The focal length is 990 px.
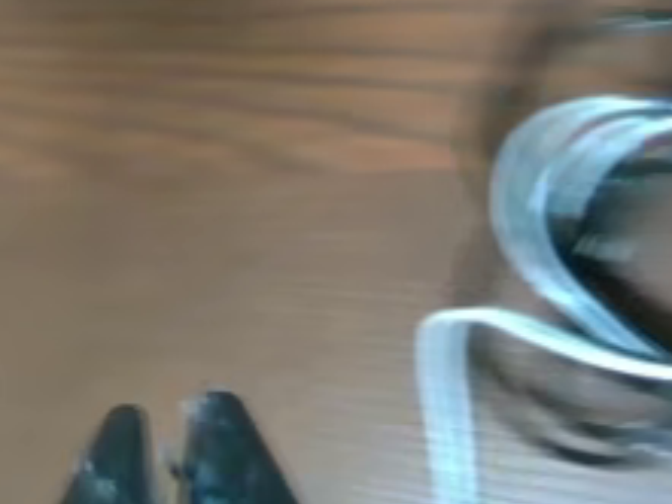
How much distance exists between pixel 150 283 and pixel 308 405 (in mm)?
85

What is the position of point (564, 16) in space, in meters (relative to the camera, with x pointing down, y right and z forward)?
(-0.079, 0.074, 0.342)

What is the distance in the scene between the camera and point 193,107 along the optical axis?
0.404 meters

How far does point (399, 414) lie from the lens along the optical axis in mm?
363

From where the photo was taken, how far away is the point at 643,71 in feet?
1.086

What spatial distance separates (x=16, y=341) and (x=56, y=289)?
33 mm

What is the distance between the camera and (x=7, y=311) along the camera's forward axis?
44.6cm

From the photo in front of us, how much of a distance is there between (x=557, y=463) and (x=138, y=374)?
16.8 centimetres

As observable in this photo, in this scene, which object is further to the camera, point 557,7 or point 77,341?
point 77,341

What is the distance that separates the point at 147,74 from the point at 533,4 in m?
0.163

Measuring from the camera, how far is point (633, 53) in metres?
0.332

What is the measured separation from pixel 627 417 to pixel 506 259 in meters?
0.060

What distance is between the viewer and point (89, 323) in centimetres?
42.4

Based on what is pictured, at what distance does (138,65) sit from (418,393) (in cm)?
18.0

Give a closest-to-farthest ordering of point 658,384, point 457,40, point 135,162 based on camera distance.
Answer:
point 658,384 → point 457,40 → point 135,162

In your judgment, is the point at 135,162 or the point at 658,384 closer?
the point at 658,384

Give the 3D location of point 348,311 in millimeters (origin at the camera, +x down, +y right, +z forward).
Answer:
(21, 3, 372)

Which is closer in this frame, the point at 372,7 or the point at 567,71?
the point at 567,71

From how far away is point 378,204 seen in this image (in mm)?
369

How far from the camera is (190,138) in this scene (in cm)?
40.4

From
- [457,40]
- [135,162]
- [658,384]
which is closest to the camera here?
[658,384]

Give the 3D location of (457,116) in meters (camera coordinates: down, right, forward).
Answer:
(-0.048, 0.041, 0.356)

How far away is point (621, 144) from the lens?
0.333 metres
